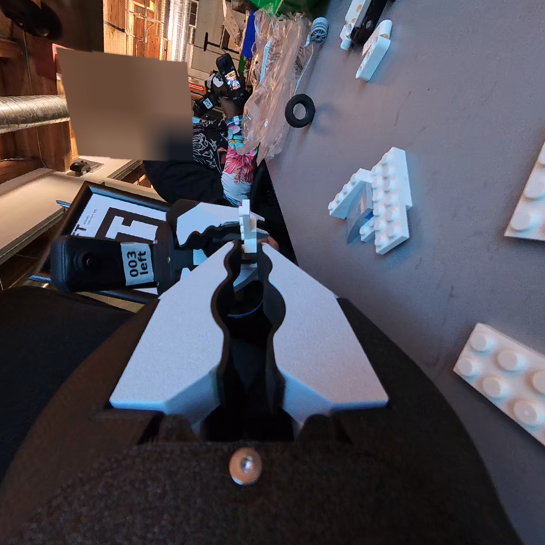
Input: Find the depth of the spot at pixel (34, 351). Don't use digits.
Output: Two hundred two millimetres
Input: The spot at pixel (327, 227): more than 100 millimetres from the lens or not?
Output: Yes
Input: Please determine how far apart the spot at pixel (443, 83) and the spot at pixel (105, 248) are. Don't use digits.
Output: Two hundred forty-one millimetres
